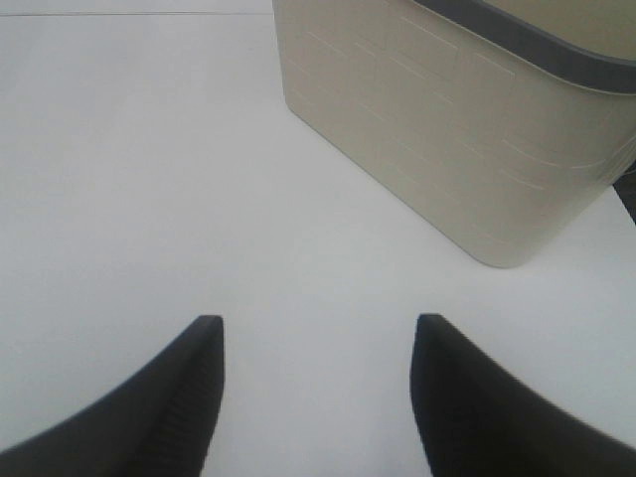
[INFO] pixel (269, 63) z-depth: 60.7 cm
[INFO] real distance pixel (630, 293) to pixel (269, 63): 44.7 cm
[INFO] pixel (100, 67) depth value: 59.6 cm
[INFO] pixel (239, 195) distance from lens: 46.9 cm
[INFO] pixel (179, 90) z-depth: 56.9 cm
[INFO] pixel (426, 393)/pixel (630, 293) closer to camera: Pixel (426, 393)
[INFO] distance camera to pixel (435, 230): 44.5 cm
